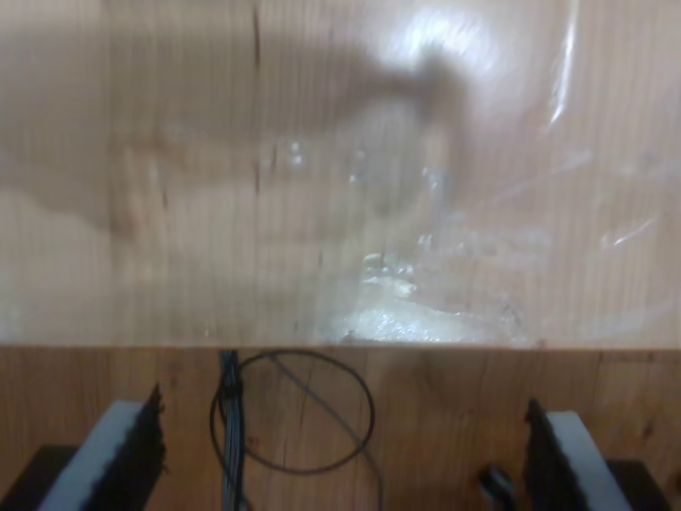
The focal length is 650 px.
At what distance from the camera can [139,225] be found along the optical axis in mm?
199

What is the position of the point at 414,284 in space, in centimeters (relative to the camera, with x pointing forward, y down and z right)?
(21.4, 1.0, 2.2)

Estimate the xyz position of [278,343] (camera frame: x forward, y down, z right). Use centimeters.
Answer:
(21.2, 2.9, -2.3)

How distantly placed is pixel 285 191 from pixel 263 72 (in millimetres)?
36

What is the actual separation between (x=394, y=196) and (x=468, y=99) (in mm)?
38

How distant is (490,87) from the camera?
0.20m

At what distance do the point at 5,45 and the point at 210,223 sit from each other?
7.5 cm

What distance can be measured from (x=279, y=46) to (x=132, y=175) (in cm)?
5.8

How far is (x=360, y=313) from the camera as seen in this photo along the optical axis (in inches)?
8.41

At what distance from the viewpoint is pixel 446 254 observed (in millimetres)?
213

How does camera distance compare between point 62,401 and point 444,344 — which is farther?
point 62,401

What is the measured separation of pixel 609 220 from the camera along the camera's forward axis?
21.7 centimetres

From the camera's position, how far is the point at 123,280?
0.662ft

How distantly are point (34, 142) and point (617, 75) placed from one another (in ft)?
0.58

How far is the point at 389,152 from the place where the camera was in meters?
0.20

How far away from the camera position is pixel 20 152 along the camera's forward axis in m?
0.19

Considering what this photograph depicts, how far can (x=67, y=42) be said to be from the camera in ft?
0.60

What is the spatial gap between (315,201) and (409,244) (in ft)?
0.11

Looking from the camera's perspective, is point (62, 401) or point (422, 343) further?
point (62, 401)

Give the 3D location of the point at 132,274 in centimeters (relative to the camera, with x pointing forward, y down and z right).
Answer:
(20.2, 0.6, -6.7)
